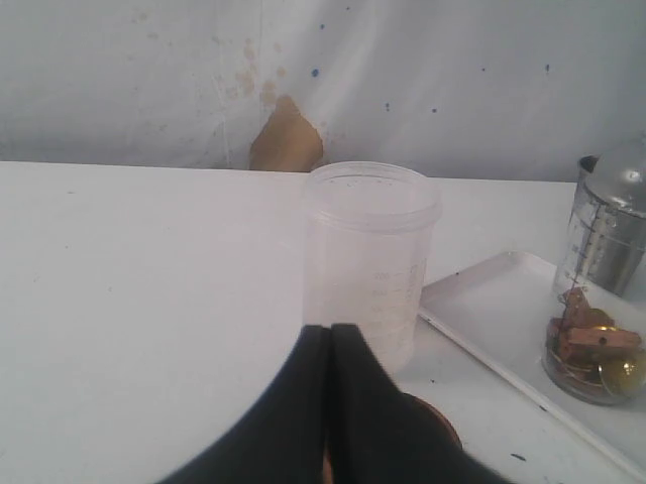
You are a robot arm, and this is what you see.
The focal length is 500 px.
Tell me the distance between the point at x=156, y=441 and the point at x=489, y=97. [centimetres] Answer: about 62.5 cm
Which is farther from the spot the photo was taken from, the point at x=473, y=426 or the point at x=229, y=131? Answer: the point at x=229, y=131
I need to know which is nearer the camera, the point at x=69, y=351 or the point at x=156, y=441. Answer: the point at x=156, y=441
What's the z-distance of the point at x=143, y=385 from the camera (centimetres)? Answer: about 35.5 cm
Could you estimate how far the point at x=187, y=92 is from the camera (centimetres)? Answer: about 70.0 cm
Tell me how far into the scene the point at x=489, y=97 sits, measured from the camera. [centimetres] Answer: about 72.7 cm
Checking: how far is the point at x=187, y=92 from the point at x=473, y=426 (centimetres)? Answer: about 56.4 cm
